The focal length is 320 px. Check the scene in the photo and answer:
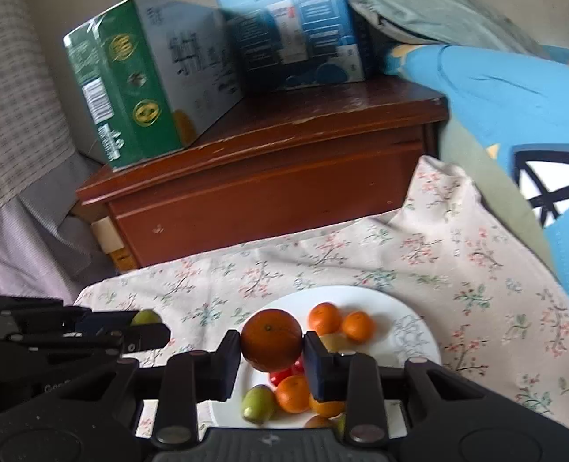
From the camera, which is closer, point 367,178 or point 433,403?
point 433,403

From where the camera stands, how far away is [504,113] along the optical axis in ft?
0.710

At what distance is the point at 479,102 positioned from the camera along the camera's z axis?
0.252m

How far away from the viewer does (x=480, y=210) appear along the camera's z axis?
0.876 ft

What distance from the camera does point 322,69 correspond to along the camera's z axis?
51.2cm

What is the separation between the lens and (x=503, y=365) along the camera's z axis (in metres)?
0.221

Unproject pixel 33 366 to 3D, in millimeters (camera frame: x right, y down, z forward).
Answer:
(-110, 57, 104)

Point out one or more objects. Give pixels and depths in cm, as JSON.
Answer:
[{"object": "green fruit", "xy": [257, 402], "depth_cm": 23.1}, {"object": "plate", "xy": [416, 339], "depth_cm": 26.2}, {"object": "cloth", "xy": [494, 273], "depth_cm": 26.6}]

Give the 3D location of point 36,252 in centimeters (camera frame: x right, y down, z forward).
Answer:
(-47.4, 2.9, 49.8)

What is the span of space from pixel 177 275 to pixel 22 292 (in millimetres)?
403

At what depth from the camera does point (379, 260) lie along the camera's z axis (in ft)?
1.230

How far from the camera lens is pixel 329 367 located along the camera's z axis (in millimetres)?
94

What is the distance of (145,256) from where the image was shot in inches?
18.13

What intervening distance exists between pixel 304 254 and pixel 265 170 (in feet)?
0.386

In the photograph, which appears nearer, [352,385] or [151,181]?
[352,385]

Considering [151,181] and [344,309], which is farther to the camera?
[151,181]

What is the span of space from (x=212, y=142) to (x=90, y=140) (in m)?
0.603

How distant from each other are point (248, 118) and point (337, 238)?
20.0 centimetres
